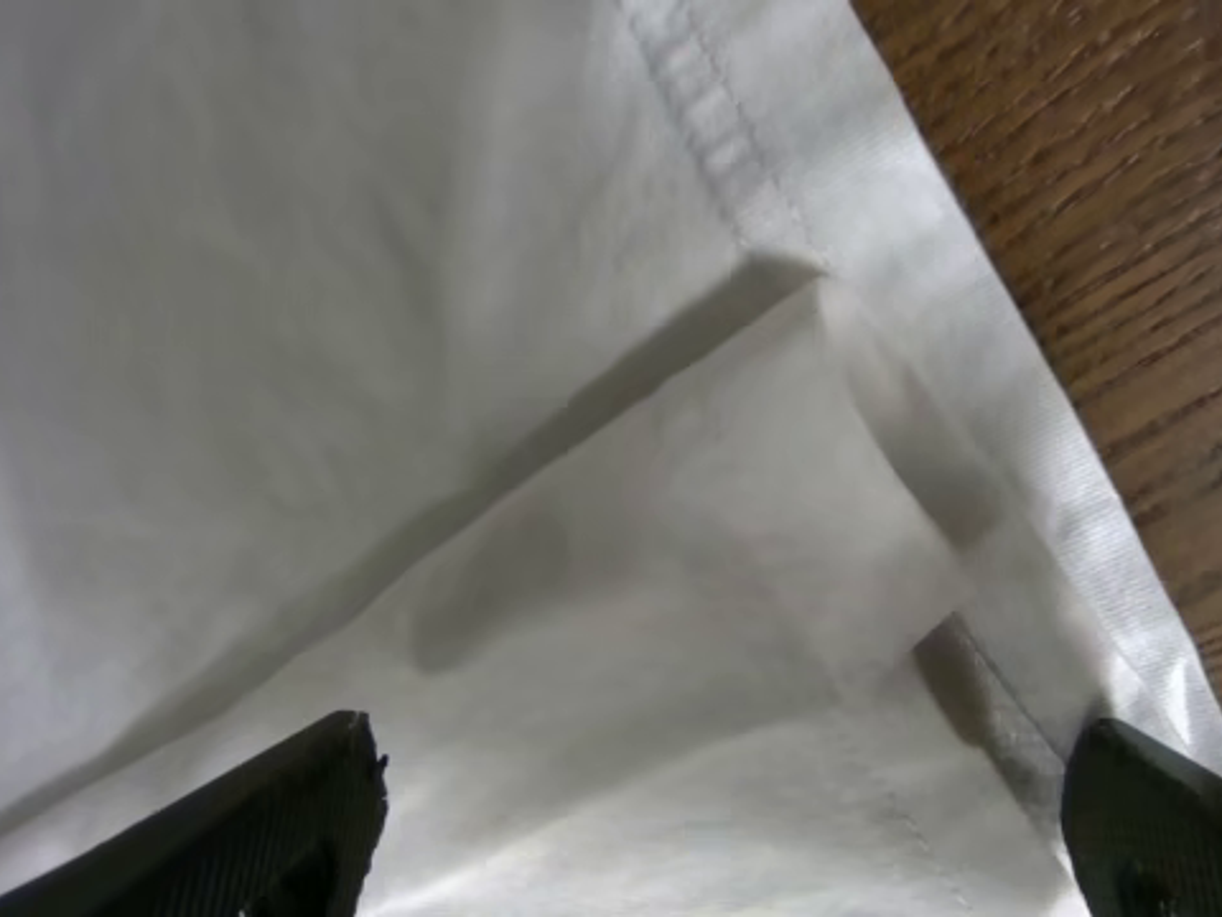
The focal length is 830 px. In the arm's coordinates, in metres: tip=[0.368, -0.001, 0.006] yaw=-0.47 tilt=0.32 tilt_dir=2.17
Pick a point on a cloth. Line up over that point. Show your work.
Cloth: pixel (400, 444)
Where the gripper would land: (747, 705)
Error right in the image ≈ -0.051 m
Error up in the image ≈ 0.030 m
Image right, in the arm's axes = (cos(yaw), sin(yaw)) = (cos(-0.47), sin(-0.47)) = (0.892, -0.453)
Image up, in the arm's axes = (-sin(yaw), cos(yaw)) = (0.453, 0.892)
Move = error right × image right + error up × image up = -0.051 × (0.892, -0.453) + 0.030 × (0.453, 0.892) = (-0.032, 0.050) m
New position = tip + move = (0.368, -0.001) + (-0.032, 0.050) = (0.336, 0.049) m
Length of the move = √((-0.032)² + 0.050²) = 0.059 m
Lined up to begin with (within 0.02 m)? 0.059 ≥ 0.02, so no
